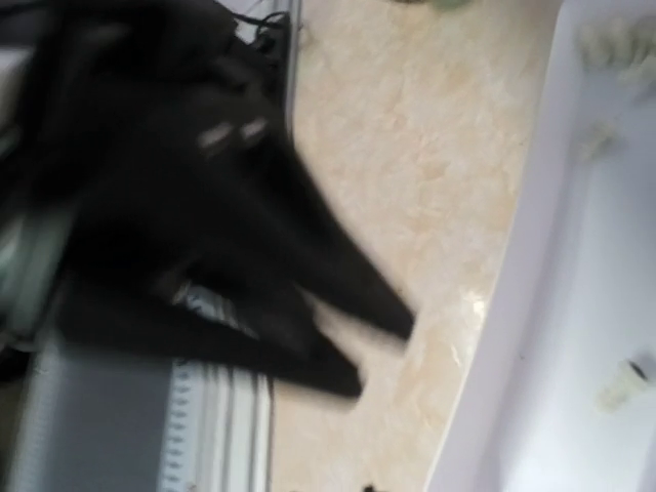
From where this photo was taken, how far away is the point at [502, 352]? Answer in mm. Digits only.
236
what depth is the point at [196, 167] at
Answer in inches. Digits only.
3.9
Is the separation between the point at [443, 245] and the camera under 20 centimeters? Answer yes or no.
No
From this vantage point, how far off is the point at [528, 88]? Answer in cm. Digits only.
29.8
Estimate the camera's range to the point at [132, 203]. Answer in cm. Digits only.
10.1
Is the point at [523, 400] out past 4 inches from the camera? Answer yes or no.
Yes
